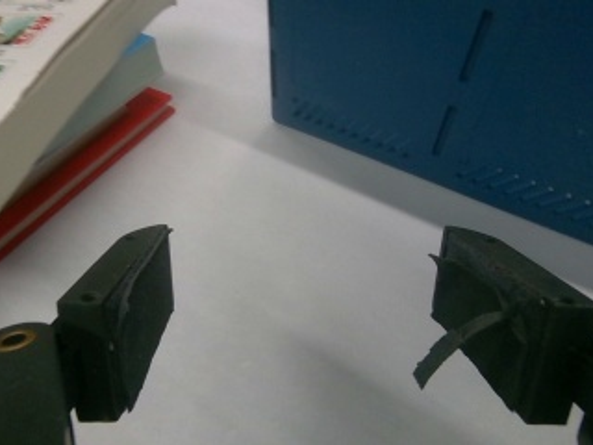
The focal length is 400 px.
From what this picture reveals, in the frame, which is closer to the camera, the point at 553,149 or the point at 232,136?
the point at 553,149

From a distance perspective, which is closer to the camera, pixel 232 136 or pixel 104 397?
pixel 104 397

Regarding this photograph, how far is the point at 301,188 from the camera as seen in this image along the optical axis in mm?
187

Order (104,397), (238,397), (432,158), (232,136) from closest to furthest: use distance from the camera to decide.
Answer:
(104,397)
(238,397)
(432,158)
(232,136)

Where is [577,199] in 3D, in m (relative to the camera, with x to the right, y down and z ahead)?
(0.104, -0.009, 0.157)

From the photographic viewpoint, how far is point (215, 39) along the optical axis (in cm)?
26.7

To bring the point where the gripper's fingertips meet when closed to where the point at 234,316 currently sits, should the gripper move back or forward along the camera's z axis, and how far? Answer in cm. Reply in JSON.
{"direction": "forward", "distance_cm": 3.8}

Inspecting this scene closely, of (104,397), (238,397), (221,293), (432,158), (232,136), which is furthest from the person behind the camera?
(232,136)

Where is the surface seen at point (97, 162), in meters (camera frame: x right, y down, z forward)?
(-0.095, -0.029, 0.185)

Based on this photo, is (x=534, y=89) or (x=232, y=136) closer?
(x=534, y=89)

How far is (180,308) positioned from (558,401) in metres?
0.12

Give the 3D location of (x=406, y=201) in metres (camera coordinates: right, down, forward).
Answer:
(0.048, -0.009, 0.183)

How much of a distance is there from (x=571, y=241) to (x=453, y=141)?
0.205 ft

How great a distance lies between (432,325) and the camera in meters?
0.15

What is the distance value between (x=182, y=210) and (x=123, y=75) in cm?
6.7

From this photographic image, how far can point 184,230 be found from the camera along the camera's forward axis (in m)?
0.17

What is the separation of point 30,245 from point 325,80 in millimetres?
148

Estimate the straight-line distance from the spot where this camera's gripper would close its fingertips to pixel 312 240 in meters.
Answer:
0.06

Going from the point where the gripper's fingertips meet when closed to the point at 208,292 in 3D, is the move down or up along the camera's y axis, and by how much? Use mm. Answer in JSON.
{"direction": "down", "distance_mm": 21}

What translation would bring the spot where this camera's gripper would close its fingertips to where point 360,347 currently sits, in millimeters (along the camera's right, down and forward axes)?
(22, 38, 32)

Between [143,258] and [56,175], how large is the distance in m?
0.13

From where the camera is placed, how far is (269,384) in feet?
0.45

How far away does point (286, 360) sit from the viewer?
0.464 feet

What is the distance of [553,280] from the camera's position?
0.07m

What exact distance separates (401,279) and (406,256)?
0.01m

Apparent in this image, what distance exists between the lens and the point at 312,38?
0.551 feet

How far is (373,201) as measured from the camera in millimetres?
183
